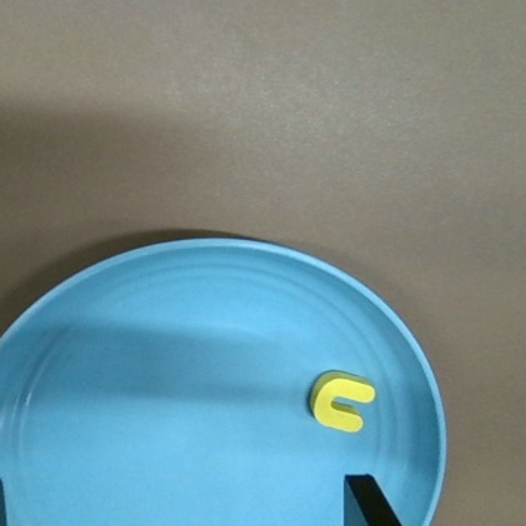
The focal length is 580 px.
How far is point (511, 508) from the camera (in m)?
0.273
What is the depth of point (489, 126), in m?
0.226
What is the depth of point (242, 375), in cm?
24.1
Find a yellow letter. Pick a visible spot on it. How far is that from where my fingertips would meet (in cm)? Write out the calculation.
Where the fingertips would meet: at (176, 483), depth ≈ 16.4 cm
Yellow letter: at (341, 400), depth ≈ 24.5 cm
Forward = object depth - fingertip depth = 24.5 - 16.4 = 8.1 cm
Right of the fingertips ≈ 6.5 cm
Down from the fingertips ≈ -0.6 cm
Distance = √(forward² + right² + down²) = √(8.1² + 6.5² + (-0.6)²) = 10.4 cm
